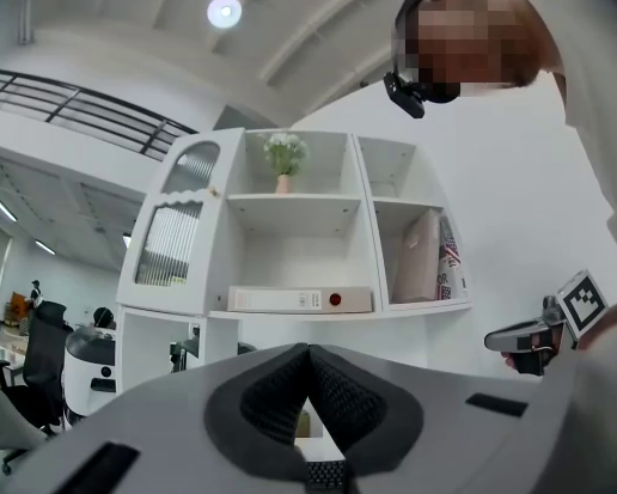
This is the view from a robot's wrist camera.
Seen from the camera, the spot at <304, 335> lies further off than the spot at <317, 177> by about 308 millimeters.
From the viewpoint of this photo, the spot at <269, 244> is 686 millimeters away.
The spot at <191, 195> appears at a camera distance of 461 millimeters.
